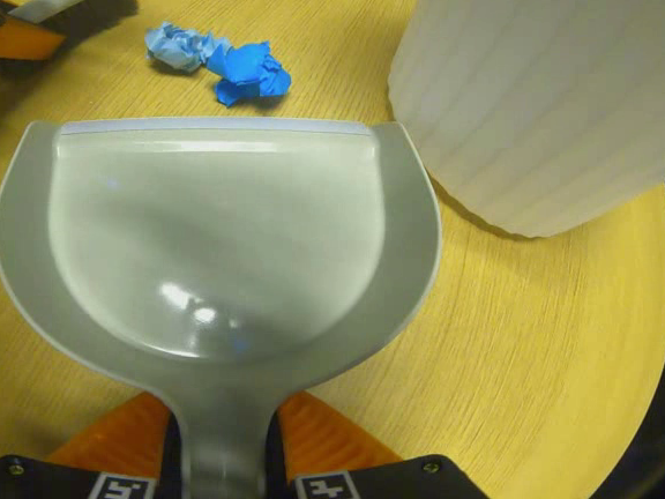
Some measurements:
Let me check the distance from the dustpan located at (218, 236) to the spot at pixel (162, 246).
Options: 5.0 centimeters | 2.6 centimeters
2.6 centimeters
Find the distance between the dustpan located at (218, 236) and the camera.
Options: 16.0 centimeters | 24.1 centimeters
16.0 centimeters
If I'm looking through this camera, how far away is the spot at pixel (524, 138)?
Options: 2.9 centimeters | 15.9 centimeters | 5.1 centimeters | 9.0 centimeters
15.9 centimeters
Say how far the bright blue ball located at (251, 73) is from the spot at pixel (177, 446).
Options: 9.8 centimeters | 4.6 centimeters | 20.8 centimeters | 44.1 centimeters
20.8 centimeters
Depth of the spot at pixel (146, 284) from the viewer?
Options: 25.9 centimeters | 14.5 centimeters | 46.1 centimeters
14.5 centimeters
